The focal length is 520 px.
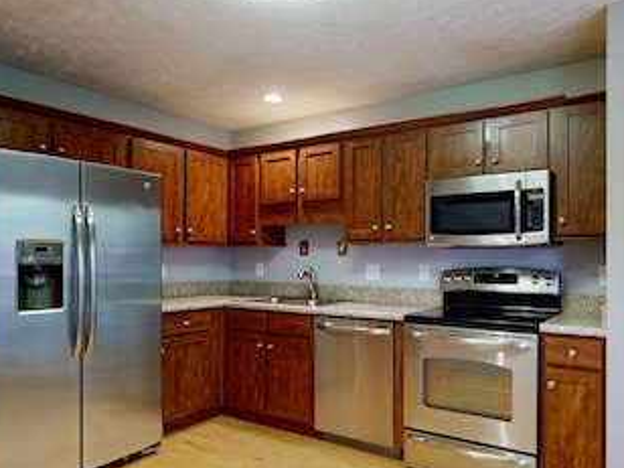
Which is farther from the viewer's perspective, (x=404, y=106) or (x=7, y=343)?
(x=404, y=106)

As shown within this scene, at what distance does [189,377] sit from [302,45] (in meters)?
2.41

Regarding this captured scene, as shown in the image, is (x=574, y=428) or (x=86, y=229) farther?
(x=86, y=229)

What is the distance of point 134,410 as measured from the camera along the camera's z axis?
10.7ft

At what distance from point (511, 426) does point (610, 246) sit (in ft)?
3.55

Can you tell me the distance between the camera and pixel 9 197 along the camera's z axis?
9.02ft

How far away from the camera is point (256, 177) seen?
4.41 m

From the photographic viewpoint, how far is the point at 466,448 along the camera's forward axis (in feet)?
9.05

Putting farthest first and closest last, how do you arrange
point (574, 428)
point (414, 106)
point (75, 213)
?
1. point (414, 106)
2. point (75, 213)
3. point (574, 428)

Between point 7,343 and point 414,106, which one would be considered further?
point 414,106

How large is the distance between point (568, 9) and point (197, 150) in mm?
2917

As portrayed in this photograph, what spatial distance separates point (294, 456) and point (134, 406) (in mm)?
1032

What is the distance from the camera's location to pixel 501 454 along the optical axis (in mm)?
2633

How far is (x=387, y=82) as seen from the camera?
356 centimetres

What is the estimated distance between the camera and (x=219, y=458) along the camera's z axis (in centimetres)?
324

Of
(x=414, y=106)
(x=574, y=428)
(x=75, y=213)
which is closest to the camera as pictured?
(x=574, y=428)

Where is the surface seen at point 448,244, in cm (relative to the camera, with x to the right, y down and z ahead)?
(89, 7, 321)

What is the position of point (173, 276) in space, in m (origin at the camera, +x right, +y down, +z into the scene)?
(-1.14, 0.37, 4.53)

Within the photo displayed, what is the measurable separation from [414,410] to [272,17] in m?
2.30

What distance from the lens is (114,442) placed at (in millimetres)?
3128

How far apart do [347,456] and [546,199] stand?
201cm

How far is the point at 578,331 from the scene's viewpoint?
2.41m

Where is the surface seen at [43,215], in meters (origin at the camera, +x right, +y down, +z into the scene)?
(-1.37, -0.09, 2.87)
